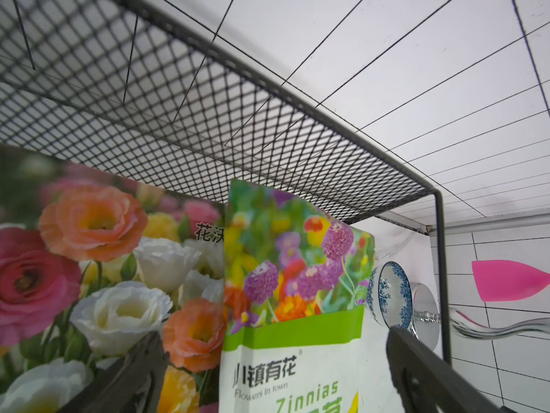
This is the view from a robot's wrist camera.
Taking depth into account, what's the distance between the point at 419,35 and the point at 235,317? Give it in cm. 24.8 cm
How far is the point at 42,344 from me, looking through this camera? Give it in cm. 7.5 cm
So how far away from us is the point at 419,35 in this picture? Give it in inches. 7.8 in
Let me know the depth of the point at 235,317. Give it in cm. 10.3 cm
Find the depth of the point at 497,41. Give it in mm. 203 mm
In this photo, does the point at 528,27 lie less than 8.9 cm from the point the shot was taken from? no
